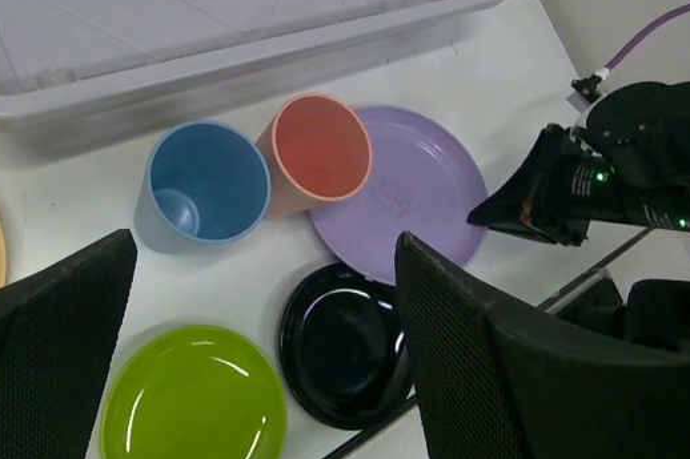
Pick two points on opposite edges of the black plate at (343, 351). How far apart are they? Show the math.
True span ≈ 14.8 cm
Edges: (326, 266), (357, 428)
Apparent span = √((357 − 326)² + (428 − 266)²) = 165 px
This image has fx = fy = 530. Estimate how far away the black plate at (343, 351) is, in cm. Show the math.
Depth = focal length × true span ÷ apparent span = 530 × 14.8 ÷ 165 = 47.5 cm
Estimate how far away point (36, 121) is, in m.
0.34
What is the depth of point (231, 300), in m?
0.47
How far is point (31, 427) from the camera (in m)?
0.09
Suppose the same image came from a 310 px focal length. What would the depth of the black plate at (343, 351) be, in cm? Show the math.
Depth = focal length × true span ÷ apparent span = 310 × 14.8 ÷ 165 = 27.8 cm
